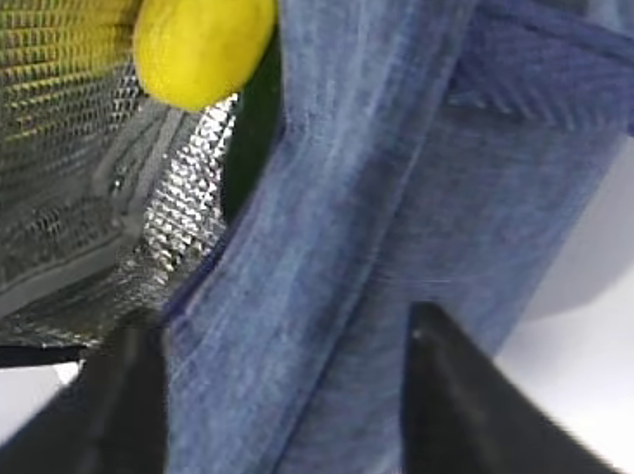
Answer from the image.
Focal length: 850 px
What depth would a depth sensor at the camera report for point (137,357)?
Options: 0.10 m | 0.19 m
0.10 m
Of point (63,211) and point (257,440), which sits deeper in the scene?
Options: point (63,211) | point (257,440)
point (63,211)
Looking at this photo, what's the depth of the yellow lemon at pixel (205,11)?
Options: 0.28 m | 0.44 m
0.28 m
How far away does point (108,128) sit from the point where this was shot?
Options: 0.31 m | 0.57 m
0.31 m
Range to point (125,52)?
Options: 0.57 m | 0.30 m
0.30 m
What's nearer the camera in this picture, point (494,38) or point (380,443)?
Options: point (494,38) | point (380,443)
point (494,38)
